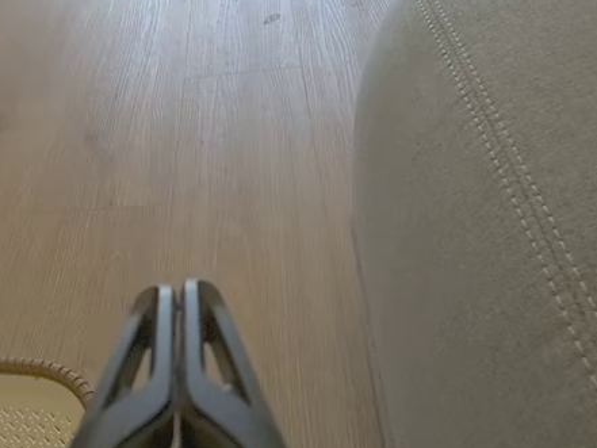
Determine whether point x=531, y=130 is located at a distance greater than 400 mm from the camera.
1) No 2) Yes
1
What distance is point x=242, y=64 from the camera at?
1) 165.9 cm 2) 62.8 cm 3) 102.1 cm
3
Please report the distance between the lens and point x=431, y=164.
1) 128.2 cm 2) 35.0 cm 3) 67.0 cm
2
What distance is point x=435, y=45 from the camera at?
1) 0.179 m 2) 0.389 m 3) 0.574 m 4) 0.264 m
2
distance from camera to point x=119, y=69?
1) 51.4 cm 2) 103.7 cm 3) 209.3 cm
2
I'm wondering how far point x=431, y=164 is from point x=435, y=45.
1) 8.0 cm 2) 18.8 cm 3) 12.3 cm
1
